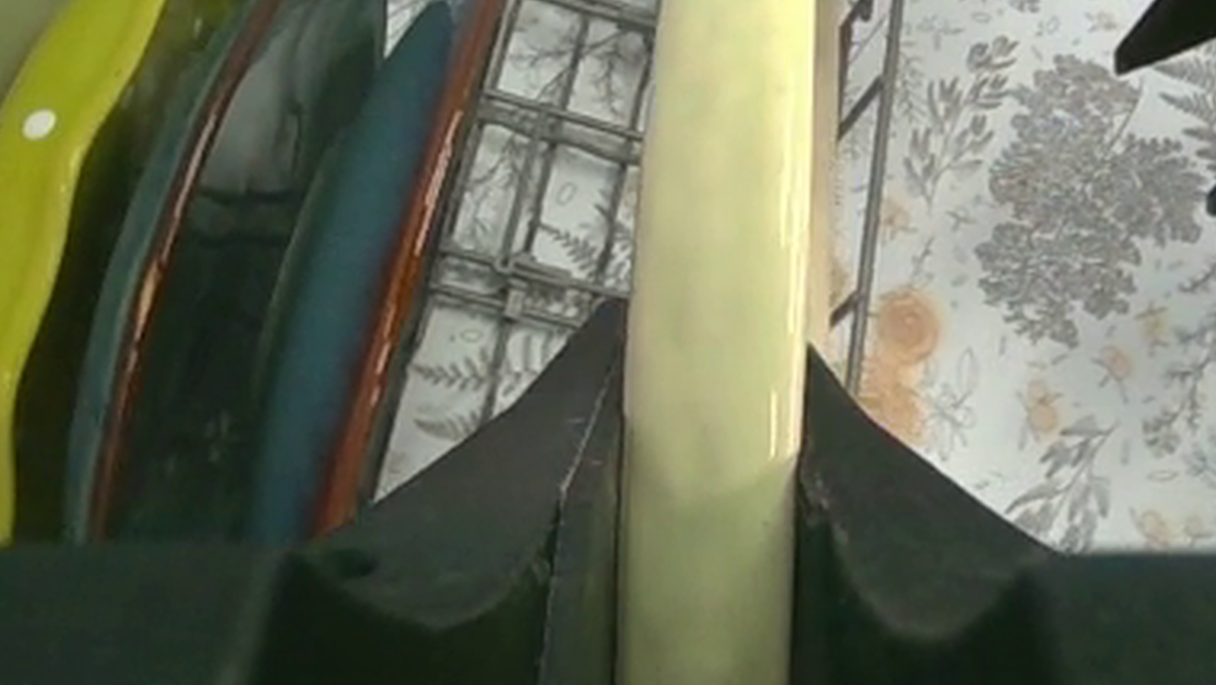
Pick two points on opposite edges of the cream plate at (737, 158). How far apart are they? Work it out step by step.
Real span ≈ 1.5 cm
Opposite edges: (627, 334), (803, 345)
Span in the image = sqrt((803 - 627)^2 + (345 - 334)^2) = 176 px
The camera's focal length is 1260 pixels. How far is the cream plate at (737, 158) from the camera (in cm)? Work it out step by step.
Distance = focal length * real span / span in the image = 1260 * 1.5 / 176 = 10.7 cm
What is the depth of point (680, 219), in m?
0.109
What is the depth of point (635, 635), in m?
0.100
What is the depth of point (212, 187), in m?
0.248
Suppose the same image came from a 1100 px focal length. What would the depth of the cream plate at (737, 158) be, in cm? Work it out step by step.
Distance = focal length * real span / span in the image = 1100 * 1.5 / 176 = 9.4 cm
